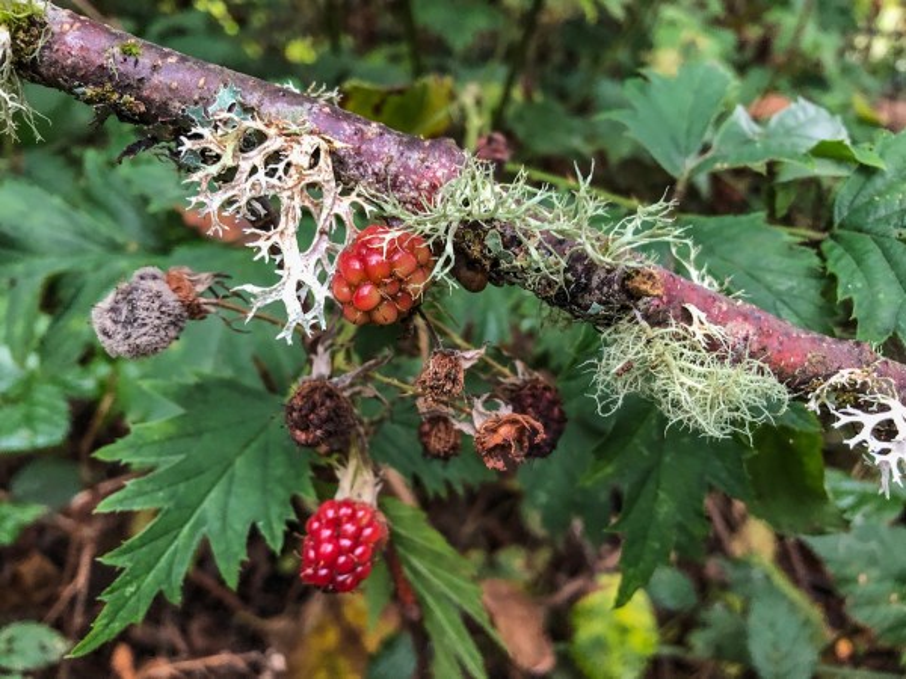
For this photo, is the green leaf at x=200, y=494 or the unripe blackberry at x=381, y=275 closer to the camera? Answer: the unripe blackberry
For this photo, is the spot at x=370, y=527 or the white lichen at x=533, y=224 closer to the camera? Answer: the white lichen at x=533, y=224
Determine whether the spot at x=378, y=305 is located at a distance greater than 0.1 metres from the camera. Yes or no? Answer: yes
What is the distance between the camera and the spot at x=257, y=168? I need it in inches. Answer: 7 inches
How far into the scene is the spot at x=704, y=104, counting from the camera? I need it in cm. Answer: 25 centimetres
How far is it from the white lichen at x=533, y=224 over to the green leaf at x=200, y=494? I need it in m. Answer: 0.09 metres
